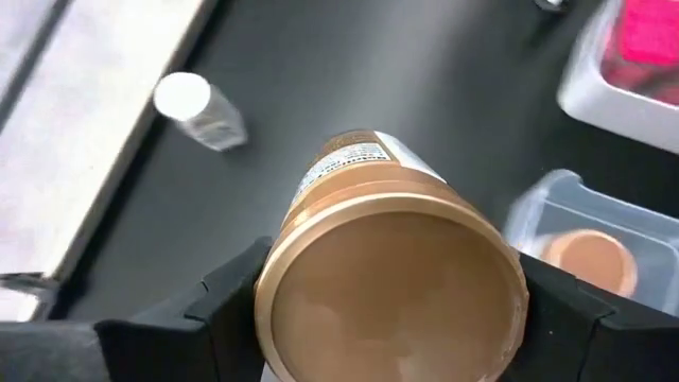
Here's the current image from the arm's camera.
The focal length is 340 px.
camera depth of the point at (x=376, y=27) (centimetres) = 44
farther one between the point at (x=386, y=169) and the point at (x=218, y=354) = point at (x=386, y=169)
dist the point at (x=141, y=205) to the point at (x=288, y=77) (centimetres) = 24
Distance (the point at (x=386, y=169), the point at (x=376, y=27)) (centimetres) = 40
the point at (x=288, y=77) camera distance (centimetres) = 43
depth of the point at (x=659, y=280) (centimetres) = 36
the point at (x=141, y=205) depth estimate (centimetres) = 42
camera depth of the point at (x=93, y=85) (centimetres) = 45
